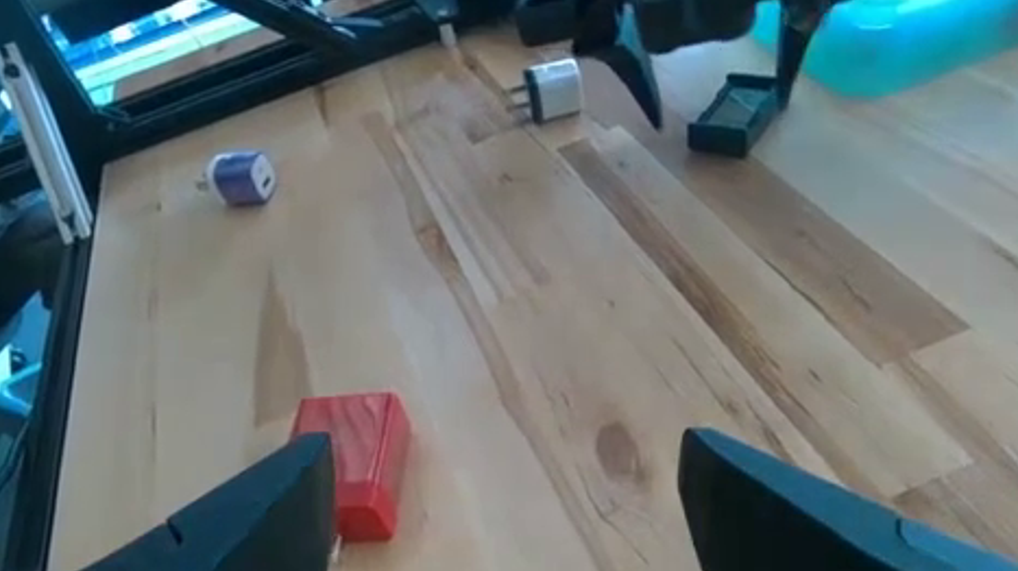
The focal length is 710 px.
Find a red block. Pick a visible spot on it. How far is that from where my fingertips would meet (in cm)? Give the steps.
Where the fingertips would meet: at (521, 457), depth ≈ 10.9 cm
Red block: at (365, 423), depth ≈ 29.4 cm
Forward = object depth - fingertip depth = 29.4 - 10.9 = 18.5 cm
Right of the fingertips ≈ -4.7 cm
Down from the fingertips ≈ 1.7 cm
Straight-line distance = √(forward² + right² + down²) = √(18.5² + (-4.7)² + 1.7²) = 19.2 cm
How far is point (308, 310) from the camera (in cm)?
39.5
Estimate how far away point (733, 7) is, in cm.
28.6
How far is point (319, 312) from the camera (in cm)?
39.2
